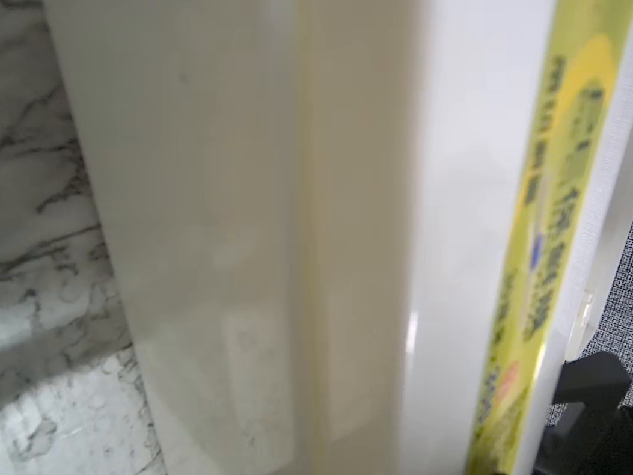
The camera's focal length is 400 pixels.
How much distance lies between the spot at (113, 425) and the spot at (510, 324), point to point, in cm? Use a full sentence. The straight-line distance between the spot at (113, 425) and the spot at (510, 324) is 10.5 centimeters.
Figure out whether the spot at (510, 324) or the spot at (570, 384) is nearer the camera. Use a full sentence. Between the spot at (570, 384) and the spot at (510, 324), the one more in the foreground is the spot at (510, 324).
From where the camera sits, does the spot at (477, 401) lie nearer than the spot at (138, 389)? Yes
